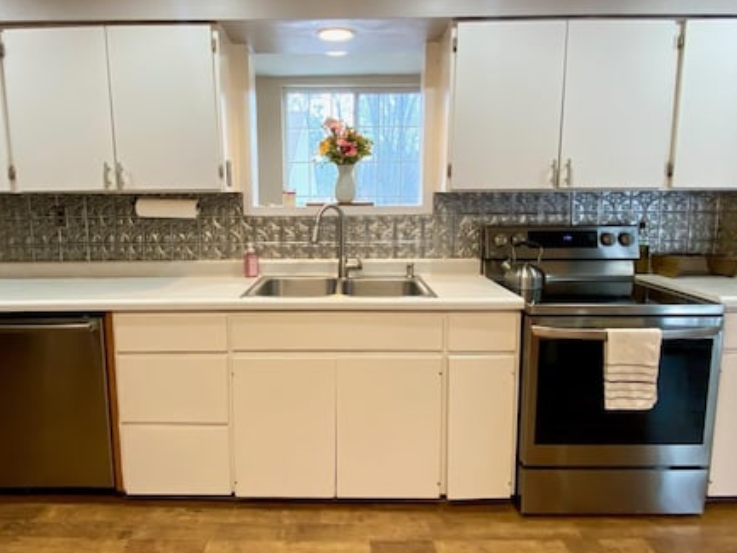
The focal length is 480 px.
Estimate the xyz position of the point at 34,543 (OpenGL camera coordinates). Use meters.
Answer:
(-1.30, -1.03, -1.84)

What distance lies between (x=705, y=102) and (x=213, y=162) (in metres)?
2.24

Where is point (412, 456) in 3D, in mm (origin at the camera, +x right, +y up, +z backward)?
(178, -754, -2091)

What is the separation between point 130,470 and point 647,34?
9.68ft

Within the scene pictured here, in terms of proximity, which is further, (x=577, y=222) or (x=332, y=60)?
(x=332, y=60)

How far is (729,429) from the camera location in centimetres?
217

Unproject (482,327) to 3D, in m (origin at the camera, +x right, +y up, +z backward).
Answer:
(0.46, -0.20, -2.03)

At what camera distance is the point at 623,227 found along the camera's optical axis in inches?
97.6

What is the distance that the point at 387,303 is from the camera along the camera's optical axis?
198 centimetres

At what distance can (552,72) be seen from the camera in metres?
2.16

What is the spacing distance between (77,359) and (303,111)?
12.3 ft

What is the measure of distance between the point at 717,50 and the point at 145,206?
2766 mm

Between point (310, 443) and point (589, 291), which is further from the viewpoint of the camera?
point (589, 291)

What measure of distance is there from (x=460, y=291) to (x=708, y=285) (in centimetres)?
115

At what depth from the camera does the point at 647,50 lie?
216 centimetres

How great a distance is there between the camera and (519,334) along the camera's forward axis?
204 centimetres

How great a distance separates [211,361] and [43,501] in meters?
1.00

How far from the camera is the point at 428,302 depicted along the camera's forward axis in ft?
6.51

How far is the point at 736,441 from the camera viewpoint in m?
2.18

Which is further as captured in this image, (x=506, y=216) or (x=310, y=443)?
(x=506, y=216)

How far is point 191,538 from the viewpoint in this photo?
191 cm

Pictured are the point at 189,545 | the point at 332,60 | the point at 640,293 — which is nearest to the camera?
the point at 189,545

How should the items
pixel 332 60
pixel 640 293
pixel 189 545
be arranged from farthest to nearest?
pixel 332 60 > pixel 640 293 > pixel 189 545
